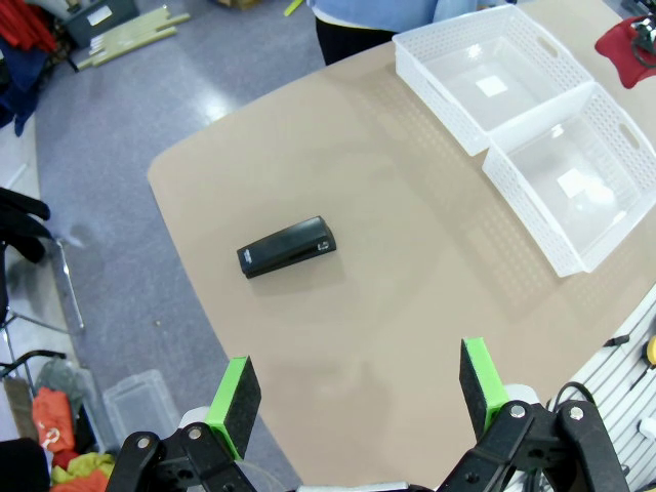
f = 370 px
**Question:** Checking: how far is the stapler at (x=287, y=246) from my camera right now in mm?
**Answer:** 430 millimetres

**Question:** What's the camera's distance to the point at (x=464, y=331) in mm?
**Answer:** 433 millimetres

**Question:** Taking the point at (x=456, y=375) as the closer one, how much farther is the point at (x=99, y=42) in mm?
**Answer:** 1491 millimetres

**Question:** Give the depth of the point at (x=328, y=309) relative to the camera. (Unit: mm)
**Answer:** 450 millimetres

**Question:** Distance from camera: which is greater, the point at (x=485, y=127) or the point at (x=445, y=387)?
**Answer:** the point at (x=485, y=127)

